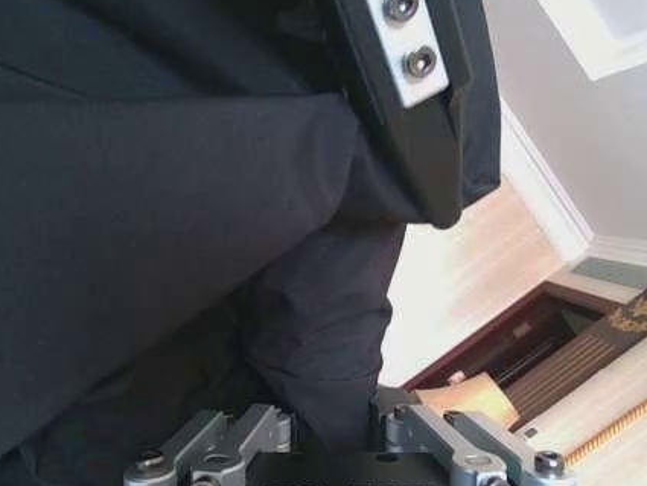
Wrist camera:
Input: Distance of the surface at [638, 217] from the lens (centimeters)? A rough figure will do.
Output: ~318 centimeters
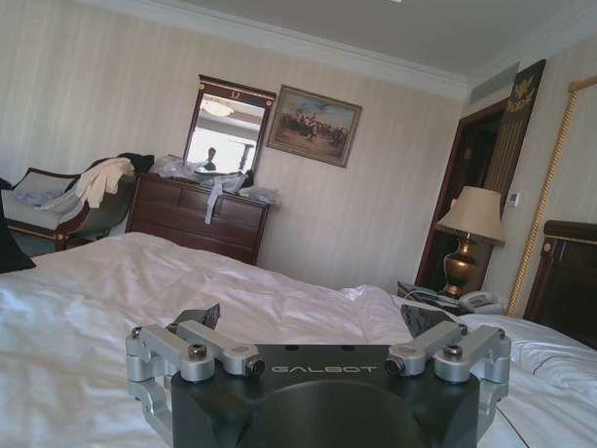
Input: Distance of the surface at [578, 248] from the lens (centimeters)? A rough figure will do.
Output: ~180 centimeters
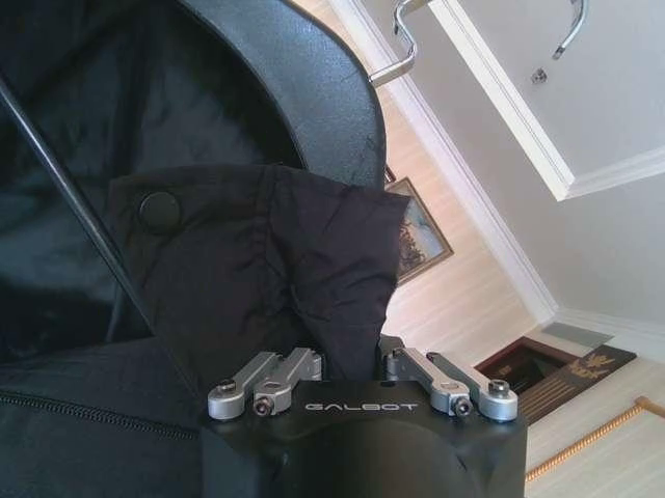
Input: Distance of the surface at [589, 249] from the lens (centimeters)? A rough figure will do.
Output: ~269 centimeters
